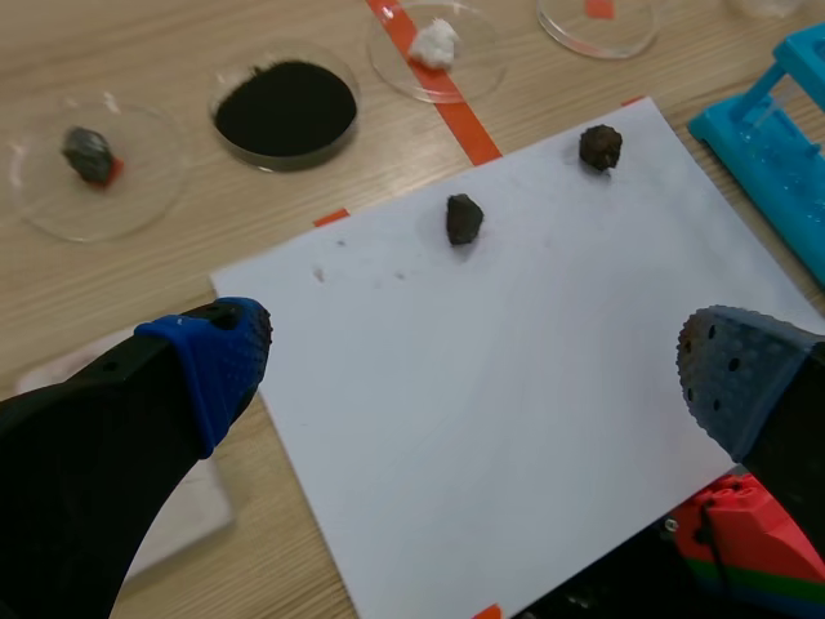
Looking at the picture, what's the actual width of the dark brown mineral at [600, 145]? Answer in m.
Approximately 0.023 m.
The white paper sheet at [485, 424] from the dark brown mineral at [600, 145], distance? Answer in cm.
Approximately 17.8 cm.
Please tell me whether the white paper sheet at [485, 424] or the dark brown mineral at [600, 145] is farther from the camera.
The dark brown mineral.
